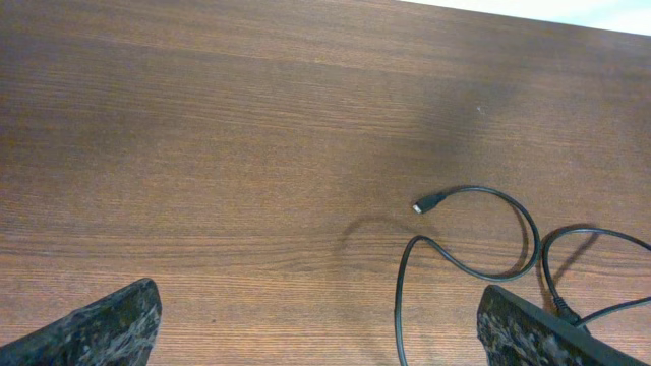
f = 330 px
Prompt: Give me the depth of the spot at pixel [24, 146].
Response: About 35.2 centimetres

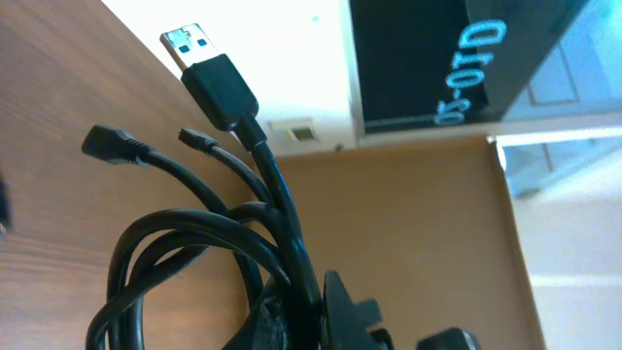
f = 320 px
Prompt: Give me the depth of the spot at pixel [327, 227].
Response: About 101.0 centimetres

